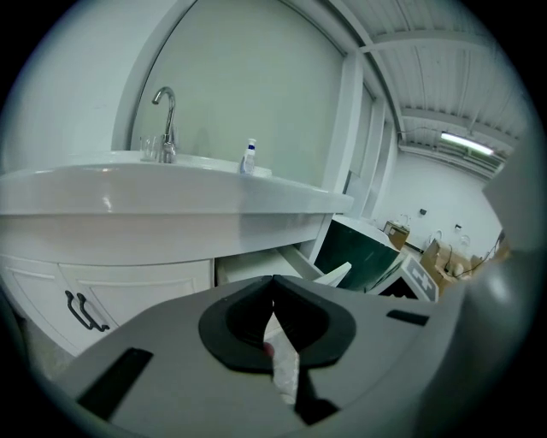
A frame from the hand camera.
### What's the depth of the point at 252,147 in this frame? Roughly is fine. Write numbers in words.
twenty-one inches

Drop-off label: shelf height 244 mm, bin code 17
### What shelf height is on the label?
244 mm

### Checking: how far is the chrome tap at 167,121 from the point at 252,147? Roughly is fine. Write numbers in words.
fourteen inches

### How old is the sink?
Can't tell from the photo

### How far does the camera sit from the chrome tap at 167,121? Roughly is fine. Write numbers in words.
thirteen inches

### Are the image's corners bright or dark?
Dark, nearly black

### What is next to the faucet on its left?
A clear glass is next to the faucet on its left.

